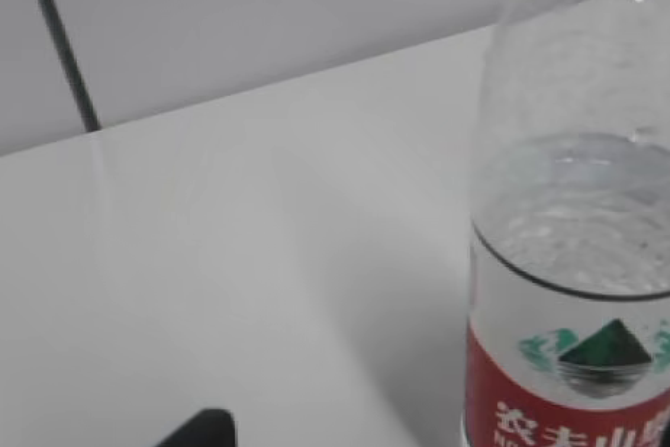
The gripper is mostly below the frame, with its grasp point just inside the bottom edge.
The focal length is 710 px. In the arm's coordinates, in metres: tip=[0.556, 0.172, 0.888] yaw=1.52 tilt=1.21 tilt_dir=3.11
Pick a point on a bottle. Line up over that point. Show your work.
Bottle: pixel (606, 254)
Spot straight below the gripper: below the image
Error right in the image ≈ 0.032 m
Error up in the image ≈ 0.042 m
Image right, in the arm's axes = (cos(yaw), sin(yaw)) = (cos(1.52), sin(1.52)) = (0.051, 0.999)
Image up, in the arm's axes = (-sin(yaw), cos(yaw)) = (-0.999, 0.051)
Move = error right · image right + error up · image up = 0.032 · (0.051, 0.999) + 0.042 · (-0.999, 0.051) = (-0.040, 0.034) m
Target = tip + move = (0.556, 0.172) + (-0.040, 0.034) = (0.516, 0.206) m
Distance to move = √((-0.040)² + 0.034²) = 0.052 m
Lined up before moving (within 0.02 m)? 0.052 ≥ 0.02, so no
